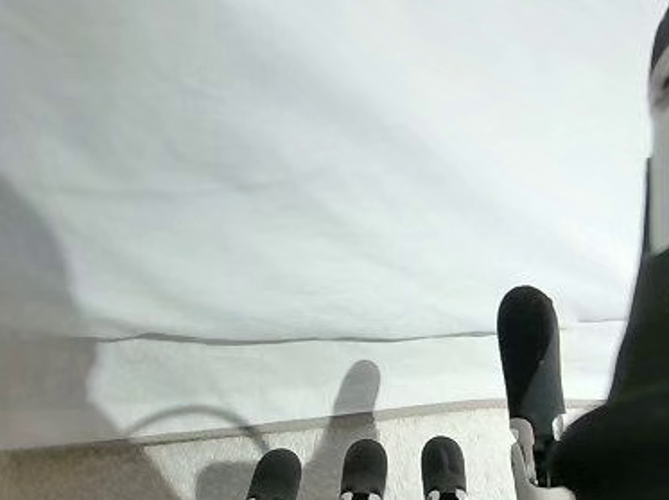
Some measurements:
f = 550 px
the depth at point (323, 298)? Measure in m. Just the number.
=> 0.277
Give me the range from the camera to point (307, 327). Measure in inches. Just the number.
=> 10.9
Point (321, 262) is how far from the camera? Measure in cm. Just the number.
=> 28.3
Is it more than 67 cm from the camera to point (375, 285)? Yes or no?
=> No
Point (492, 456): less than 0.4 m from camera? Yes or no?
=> Yes
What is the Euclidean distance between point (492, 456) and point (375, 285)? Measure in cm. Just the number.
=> 10.1
